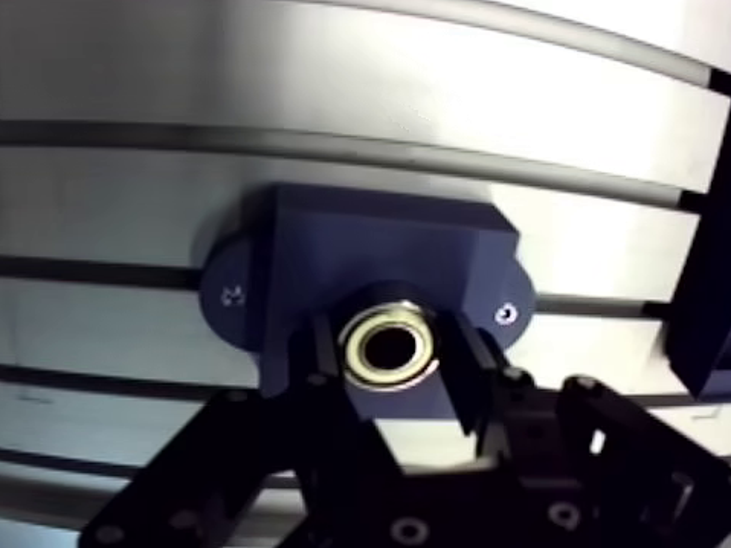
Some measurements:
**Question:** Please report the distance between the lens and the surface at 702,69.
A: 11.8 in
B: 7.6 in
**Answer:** B

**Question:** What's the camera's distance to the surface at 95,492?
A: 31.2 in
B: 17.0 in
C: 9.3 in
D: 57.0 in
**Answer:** C

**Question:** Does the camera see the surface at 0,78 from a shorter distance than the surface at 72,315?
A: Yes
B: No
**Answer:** A

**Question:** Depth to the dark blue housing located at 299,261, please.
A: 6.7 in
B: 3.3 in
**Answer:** A

